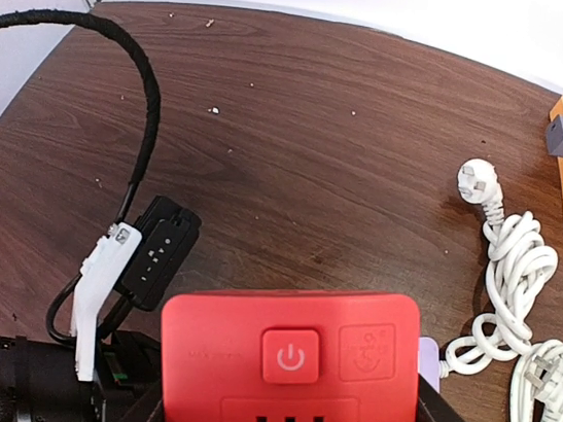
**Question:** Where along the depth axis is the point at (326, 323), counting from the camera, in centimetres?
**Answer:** The distance between the lens and the point at (326, 323) is 7.4 cm.

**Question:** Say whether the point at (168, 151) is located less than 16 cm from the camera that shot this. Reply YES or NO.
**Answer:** NO

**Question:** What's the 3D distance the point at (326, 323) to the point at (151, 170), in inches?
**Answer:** The distance of the point at (326, 323) from the point at (151, 170) is about 11.5 in.

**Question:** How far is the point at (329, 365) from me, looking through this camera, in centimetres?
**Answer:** From the viewpoint of this photo, the point at (329, 365) is 7.2 cm away.

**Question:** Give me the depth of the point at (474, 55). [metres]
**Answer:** The estimated depth of the point at (474, 55) from the camera is 0.342 m.

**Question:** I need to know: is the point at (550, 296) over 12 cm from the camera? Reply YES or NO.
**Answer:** YES

